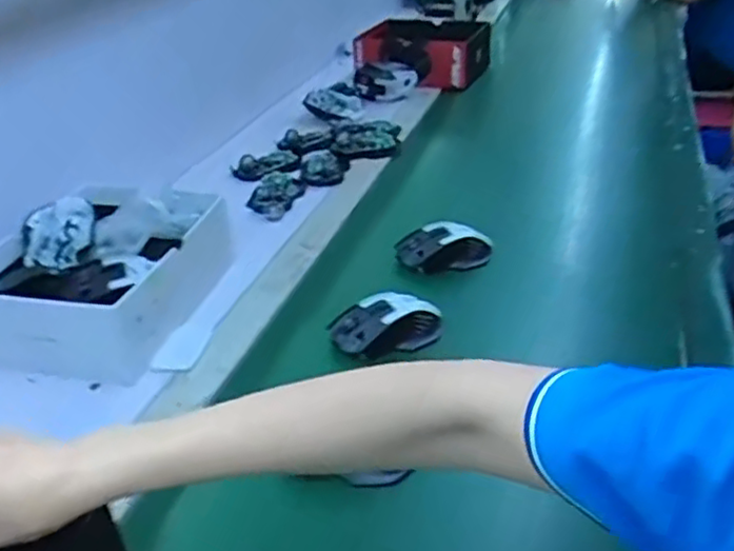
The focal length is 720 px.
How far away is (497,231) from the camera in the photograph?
165.6 cm

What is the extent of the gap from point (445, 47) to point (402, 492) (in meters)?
1.051

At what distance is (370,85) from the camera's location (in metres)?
1.361

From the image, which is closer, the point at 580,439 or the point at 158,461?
the point at 580,439

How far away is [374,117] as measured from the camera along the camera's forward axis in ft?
4.036

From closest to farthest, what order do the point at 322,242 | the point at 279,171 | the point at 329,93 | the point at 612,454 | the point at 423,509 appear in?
the point at 612,454, the point at 423,509, the point at 322,242, the point at 279,171, the point at 329,93

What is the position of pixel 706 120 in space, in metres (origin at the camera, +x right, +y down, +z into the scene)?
(0.855, -0.390, 1.818)

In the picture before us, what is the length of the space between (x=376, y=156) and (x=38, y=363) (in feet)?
1.975

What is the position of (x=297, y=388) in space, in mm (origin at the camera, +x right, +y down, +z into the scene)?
(-39, 64, 408)

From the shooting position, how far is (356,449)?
393mm

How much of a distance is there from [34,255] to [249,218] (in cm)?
29.6

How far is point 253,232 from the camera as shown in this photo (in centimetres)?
96.5

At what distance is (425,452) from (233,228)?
59.6 cm

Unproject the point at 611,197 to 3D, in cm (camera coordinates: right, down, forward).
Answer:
(45.7, -14.6, 135.0)

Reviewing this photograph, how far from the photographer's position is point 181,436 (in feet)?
1.282

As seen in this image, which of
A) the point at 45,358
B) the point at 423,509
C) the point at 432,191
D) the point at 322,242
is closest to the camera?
the point at 423,509

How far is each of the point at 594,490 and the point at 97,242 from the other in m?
0.635

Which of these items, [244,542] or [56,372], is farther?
[56,372]

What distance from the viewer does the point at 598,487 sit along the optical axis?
31.6cm

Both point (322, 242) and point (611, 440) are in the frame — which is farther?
point (322, 242)

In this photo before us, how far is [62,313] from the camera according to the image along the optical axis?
2.120 ft

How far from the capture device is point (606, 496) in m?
0.315

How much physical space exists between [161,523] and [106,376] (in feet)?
0.878
